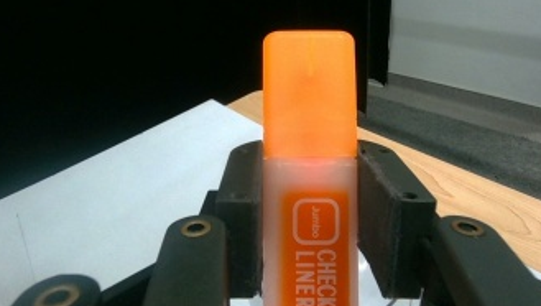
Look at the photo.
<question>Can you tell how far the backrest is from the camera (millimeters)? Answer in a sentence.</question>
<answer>I can't see the backrest here.</answer>
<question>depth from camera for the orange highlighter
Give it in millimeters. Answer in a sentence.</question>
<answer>Its depth is about 81 mm.</answer>
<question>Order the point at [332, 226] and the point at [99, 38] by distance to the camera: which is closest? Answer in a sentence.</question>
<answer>That would be the point at [332, 226].</answer>
